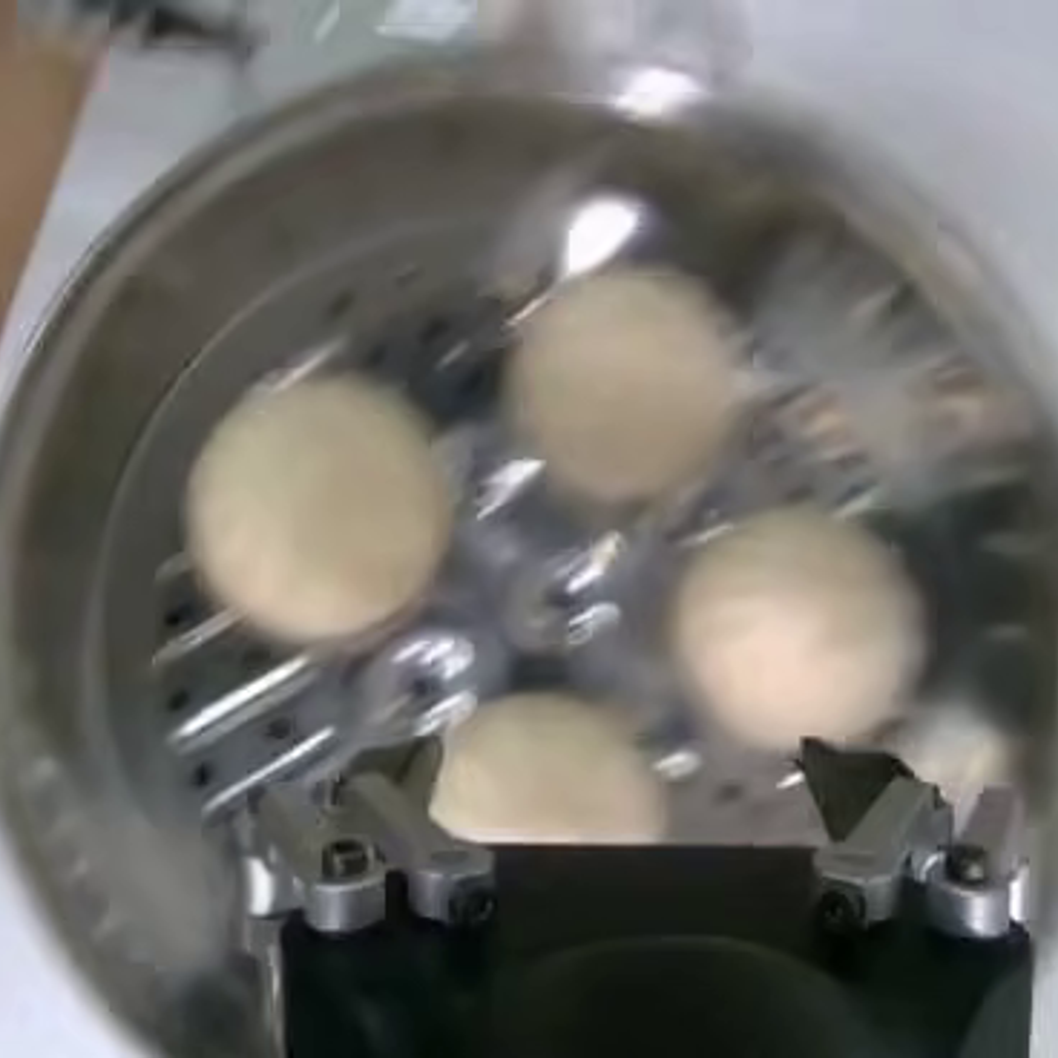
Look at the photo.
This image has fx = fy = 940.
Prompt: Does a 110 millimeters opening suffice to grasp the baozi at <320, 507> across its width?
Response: Yes

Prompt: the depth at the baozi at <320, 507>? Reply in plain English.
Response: I'd say 263 millimeters.

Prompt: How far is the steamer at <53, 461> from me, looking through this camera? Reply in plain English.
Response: That's 235 millimeters.

